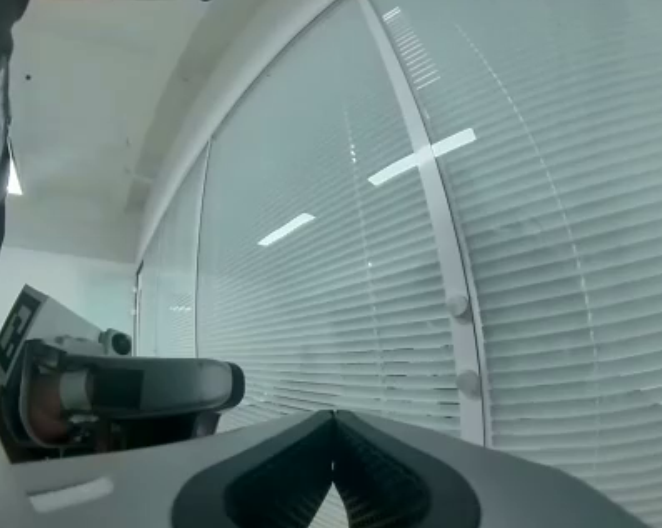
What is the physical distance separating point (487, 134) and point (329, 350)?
0.491m

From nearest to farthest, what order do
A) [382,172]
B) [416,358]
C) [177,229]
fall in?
[416,358], [382,172], [177,229]

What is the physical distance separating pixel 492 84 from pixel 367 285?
41.9 cm

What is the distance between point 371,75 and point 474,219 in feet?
1.456

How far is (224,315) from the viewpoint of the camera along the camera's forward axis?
84.0 cm

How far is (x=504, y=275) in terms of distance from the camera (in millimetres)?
295

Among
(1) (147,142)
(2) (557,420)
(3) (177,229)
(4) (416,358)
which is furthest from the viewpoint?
(1) (147,142)

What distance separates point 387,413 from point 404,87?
626 mm

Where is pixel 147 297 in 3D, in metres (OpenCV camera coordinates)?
(-1.720, 0.269, 2.061)

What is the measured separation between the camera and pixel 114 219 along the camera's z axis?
9.813ft

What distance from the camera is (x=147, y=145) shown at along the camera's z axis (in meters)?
2.251

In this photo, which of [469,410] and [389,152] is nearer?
[469,410]

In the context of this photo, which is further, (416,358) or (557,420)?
(416,358)

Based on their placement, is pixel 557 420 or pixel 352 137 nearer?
pixel 557 420

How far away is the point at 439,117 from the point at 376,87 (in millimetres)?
205

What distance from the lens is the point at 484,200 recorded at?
1.078ft

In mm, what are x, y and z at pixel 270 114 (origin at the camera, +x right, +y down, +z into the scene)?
(-213, -536, 836)

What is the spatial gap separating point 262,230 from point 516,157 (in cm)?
64.3

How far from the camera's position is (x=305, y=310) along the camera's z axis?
1.877ft

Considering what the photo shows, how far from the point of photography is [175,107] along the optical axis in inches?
76.93

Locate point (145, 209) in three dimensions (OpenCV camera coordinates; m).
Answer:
(-2.376, -0.764, 2.863)

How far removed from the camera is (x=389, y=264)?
17.48 inches

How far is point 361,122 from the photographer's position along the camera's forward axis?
0.535m
